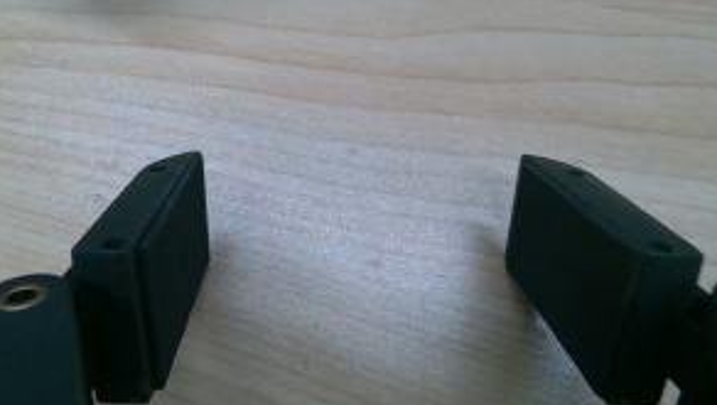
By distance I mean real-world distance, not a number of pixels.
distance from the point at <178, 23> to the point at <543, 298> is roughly 4 in
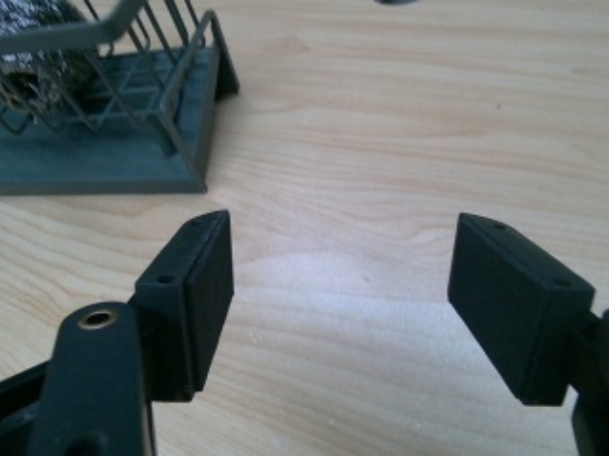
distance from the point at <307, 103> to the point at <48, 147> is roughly 7 in
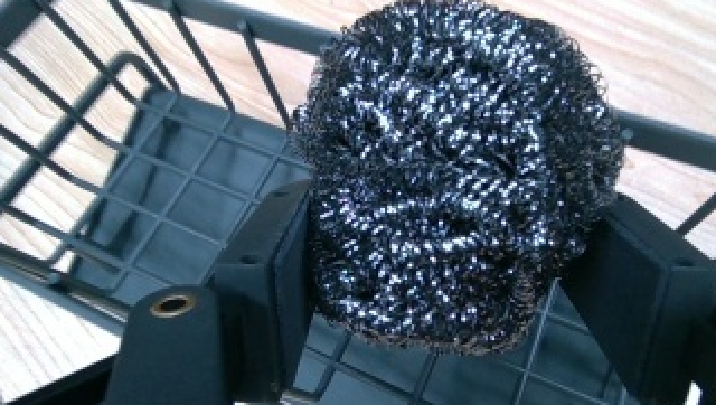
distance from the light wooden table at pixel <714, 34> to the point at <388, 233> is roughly 10 in
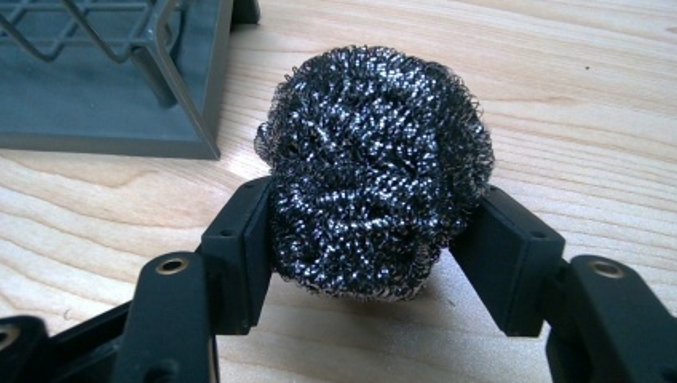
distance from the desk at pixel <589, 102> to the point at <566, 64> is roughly 1 in
